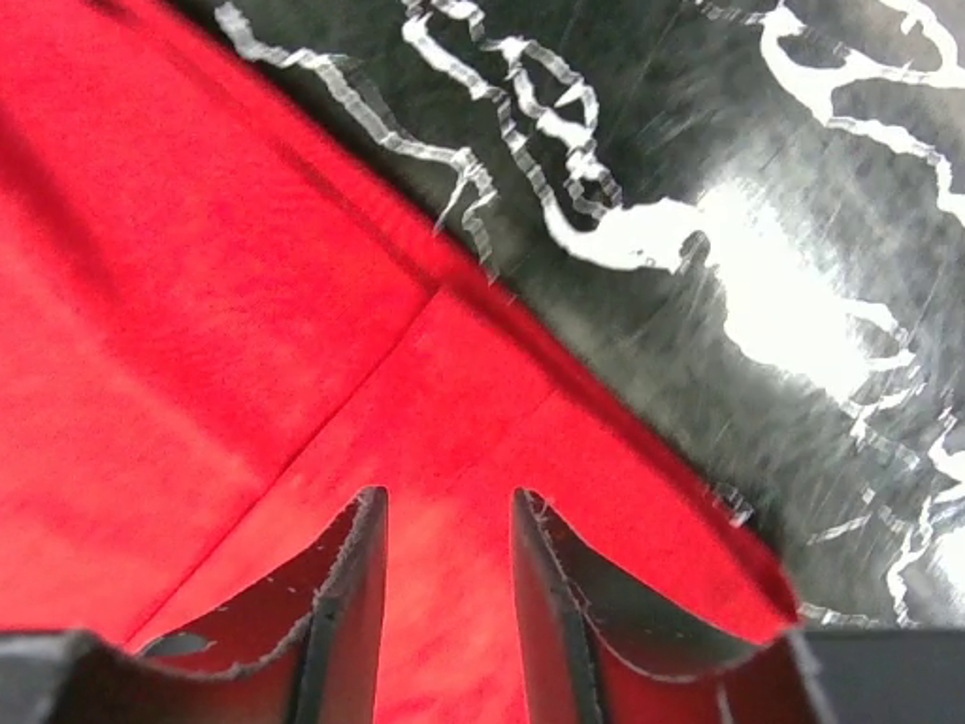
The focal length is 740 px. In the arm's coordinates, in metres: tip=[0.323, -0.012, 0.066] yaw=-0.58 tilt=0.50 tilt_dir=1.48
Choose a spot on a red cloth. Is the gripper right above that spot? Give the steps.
Red cloth: pixel (149, 327)
Where the gripper would land: (496, 407)
Offset right in the picture ≈ -0.098 m
Offset up in the picture ≈ 0.016 m
Picture right, in the arm's axes = (cos(yaw), sin(yaw)) = (cos(-0.58), sin(-0.58)) = (0.836, -0.548)
Picture up, in the arm's axes = (-sin(yaw), cos(yaw)) = (0.548, 0.836)
Move = offset right × picture right + offset up × picture up = -0.098 × (0.836, -0.548) + 0.016 × (0.548, 0.836) = (-0.073, 0.067) m
Target = tip + move = (0.323, -0.012) + (-0.073, 0.067) = (0.250, 0.055) m
Length of the move = √((-0.073)² + 0.067²) = 0.099 m
Lined up (within 0.02 m)? 0.099 ≥ 0.02, so no
